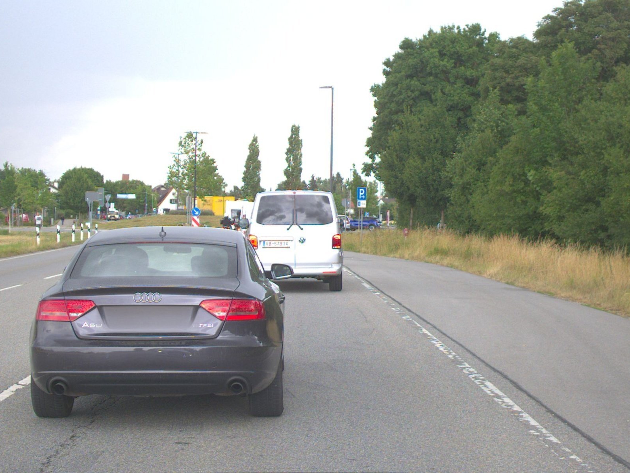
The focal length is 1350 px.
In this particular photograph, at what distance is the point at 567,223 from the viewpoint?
151 feet

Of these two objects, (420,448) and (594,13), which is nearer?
(420,448)

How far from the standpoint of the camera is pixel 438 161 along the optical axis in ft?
224

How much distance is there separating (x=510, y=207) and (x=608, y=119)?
7293mm

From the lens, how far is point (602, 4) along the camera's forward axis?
68.0 metres

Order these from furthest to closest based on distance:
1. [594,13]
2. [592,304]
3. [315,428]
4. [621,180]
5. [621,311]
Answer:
[594,13], [621,180], [592,304], [621,311], [315,428]

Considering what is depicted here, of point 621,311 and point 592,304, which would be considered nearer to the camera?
point 621,311

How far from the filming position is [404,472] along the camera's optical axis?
7940mm

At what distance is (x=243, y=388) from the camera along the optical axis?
908cm

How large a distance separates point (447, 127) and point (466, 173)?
24.9 feet

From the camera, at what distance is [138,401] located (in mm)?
8837

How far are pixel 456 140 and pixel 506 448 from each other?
60303mm

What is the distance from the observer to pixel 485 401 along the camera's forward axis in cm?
1098

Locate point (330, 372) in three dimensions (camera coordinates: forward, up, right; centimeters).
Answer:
(1290, -129, 15)

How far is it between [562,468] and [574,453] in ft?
1.56

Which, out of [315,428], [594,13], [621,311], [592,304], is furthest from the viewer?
[594,13]

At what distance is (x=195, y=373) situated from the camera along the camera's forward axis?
880cm

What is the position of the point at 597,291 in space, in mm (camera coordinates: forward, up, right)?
(27703, -1115, 5779)

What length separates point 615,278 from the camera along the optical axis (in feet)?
88.6

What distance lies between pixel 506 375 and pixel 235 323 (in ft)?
14.8

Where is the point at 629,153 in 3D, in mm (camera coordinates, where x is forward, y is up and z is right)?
(39085, 2392, 9077)

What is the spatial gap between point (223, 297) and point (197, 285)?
19 centimetres

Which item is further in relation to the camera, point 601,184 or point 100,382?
point 601,184
